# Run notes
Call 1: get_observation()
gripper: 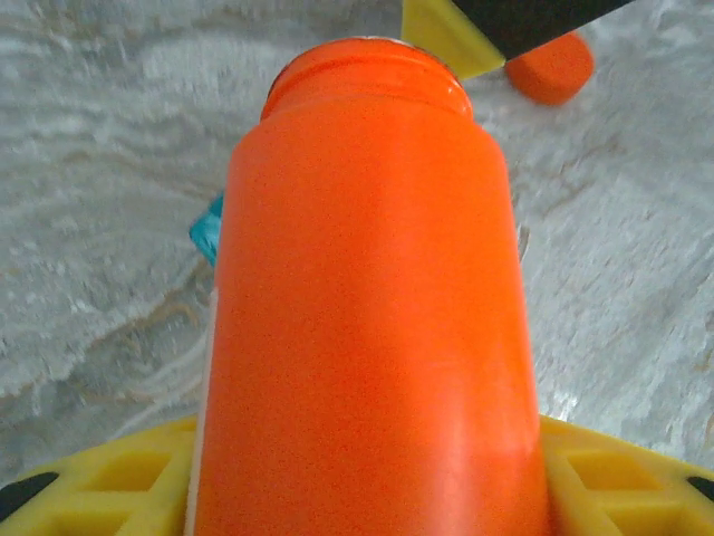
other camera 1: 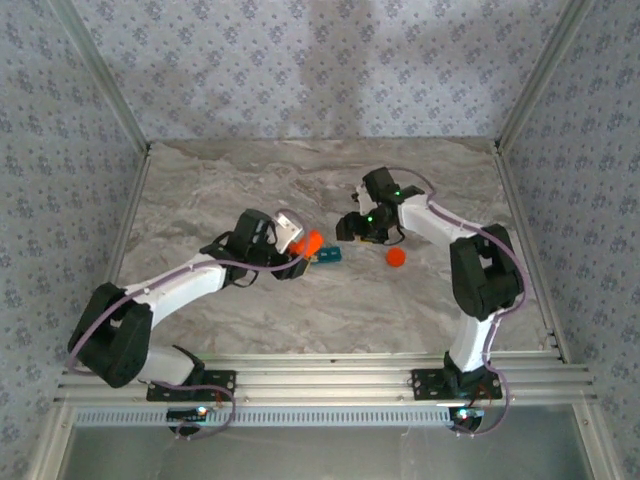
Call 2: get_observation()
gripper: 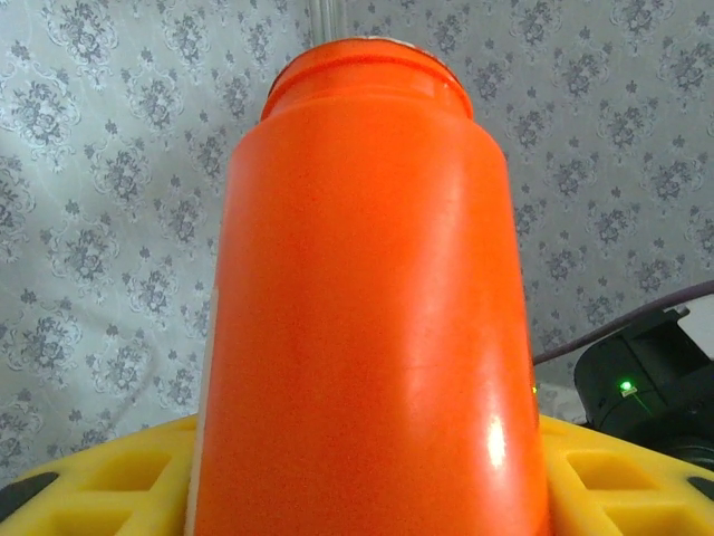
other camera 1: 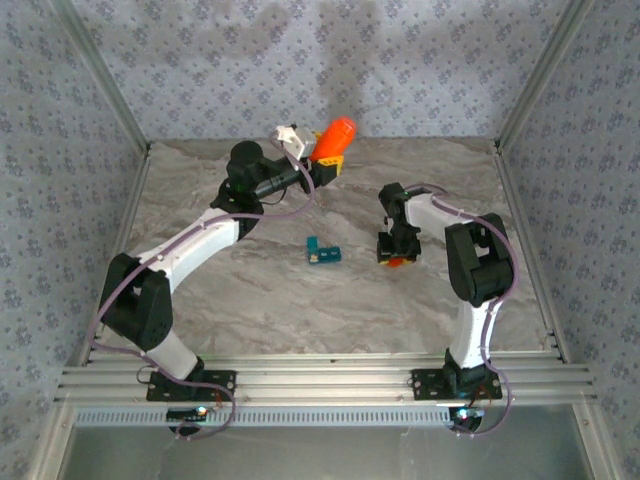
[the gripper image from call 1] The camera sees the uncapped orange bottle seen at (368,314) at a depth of 6 centimeters.
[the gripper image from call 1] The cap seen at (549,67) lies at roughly 26 centimeters from the camera.
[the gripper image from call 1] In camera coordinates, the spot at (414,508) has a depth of 5 centimeters.
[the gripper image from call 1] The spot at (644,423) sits 21 centimeters from the camera.
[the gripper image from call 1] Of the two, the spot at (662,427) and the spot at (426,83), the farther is the spot at (662,427).
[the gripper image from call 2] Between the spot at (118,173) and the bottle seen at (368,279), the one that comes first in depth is the bottle seen at (368,279).
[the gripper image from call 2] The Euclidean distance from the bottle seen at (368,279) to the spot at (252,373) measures 2 centimeters.
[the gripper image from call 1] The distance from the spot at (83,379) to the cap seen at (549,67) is 29 centimeters.
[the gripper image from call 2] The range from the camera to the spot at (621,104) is 54 centimeters.
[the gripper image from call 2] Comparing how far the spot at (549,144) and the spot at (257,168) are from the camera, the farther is the spot at (549,144).
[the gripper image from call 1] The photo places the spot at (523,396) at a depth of 6 centimeters.
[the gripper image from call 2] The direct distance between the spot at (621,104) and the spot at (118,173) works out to 59 centimeters.
